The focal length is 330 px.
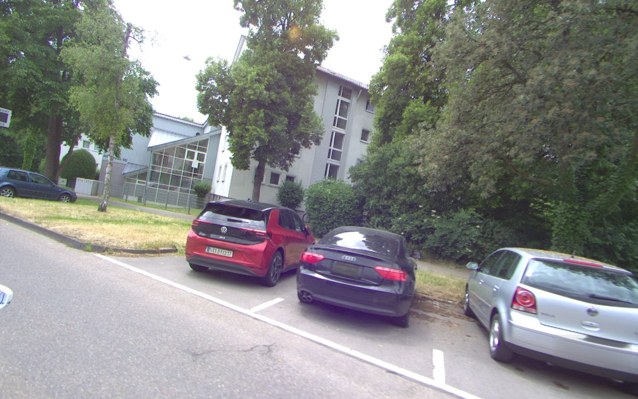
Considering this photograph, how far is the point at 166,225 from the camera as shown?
485 inches

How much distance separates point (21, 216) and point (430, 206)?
14.0 meters

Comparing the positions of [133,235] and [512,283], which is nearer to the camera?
[512,283]

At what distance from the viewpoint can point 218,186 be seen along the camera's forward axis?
29215 mm

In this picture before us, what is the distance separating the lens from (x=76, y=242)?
685 cm

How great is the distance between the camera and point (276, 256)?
616cm

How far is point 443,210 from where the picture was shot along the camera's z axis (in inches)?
575

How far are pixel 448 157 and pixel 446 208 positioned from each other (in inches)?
322

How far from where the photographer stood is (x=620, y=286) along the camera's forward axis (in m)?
3.72

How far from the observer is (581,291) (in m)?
4.75

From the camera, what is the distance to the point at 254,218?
6042 mm

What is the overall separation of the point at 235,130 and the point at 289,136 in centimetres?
417

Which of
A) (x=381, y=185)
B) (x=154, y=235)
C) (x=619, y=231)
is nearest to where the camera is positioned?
(x=154, y=235)

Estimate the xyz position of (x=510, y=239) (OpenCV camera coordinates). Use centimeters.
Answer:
(743, 117, 1282)

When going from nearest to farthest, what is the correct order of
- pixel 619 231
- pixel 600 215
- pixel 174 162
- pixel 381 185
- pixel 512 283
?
pixel 512 283 → pixel 600 215 → pixel 619 231 → pixel 381 185 → pixel 174 162

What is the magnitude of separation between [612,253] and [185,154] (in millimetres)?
31154

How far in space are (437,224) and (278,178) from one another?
15.0 metres

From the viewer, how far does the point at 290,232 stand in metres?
6.95

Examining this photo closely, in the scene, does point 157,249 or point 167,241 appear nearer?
point 157,249

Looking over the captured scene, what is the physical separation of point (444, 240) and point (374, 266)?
10024mm

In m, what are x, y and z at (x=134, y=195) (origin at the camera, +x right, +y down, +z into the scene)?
(-18.74, -1.23, 33.04)

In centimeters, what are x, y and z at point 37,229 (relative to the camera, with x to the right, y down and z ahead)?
(-680, 49, 786)
